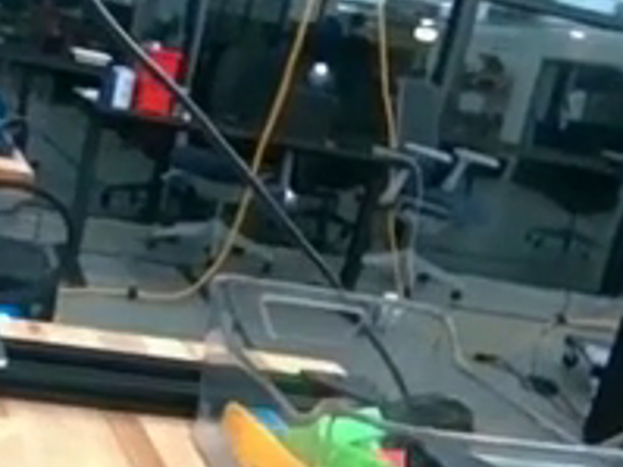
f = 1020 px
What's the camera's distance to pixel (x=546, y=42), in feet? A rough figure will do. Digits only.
17
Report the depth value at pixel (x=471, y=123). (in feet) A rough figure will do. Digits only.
17
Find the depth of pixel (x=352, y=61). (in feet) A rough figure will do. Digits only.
16
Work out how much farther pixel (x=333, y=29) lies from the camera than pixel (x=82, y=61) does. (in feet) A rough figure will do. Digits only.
3
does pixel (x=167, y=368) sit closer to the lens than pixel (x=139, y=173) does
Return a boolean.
true
